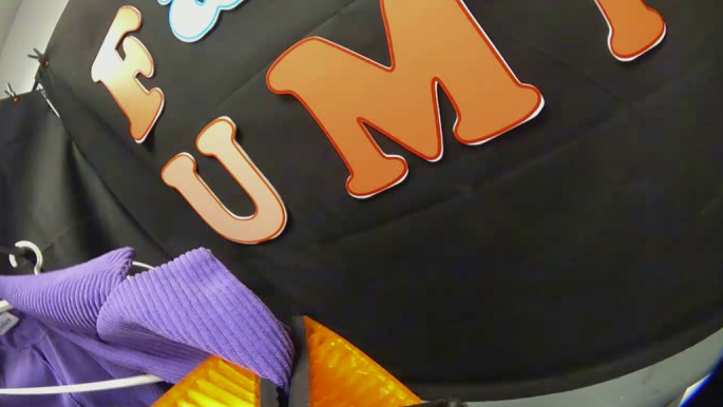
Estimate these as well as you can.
- How far is the spot at (482, 318) beyond the spot at (368, 80) as seen from the camera?
- about 24.7 cm
- does the spot at (105, 207) sit closer to the lens than the spot at (536, 282) does
(Y/N)
- N
- Looking at this photo, what's the depth of the spot at (434, 10)?
- about 42.9 cm
